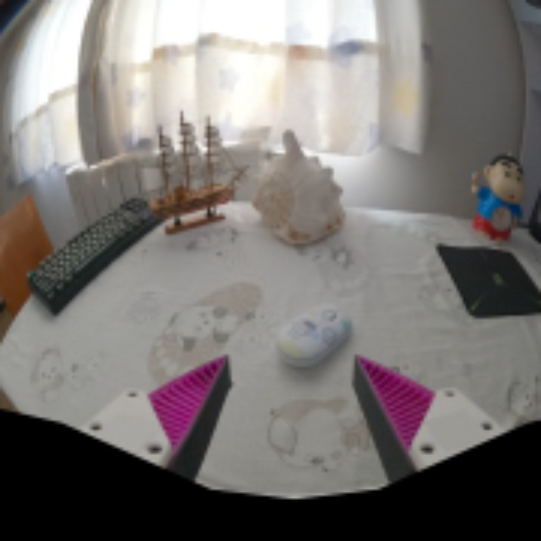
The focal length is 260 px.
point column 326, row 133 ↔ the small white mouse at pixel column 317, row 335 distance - 22 inches.
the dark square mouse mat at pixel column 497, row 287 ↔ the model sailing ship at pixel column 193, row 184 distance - 25 inches.
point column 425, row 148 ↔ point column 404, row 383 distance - 33 inches.
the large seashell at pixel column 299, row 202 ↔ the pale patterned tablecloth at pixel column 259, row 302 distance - 8 inches.
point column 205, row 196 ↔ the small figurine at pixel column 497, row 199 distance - 26 inches.
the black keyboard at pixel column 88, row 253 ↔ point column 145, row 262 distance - 5 inches.
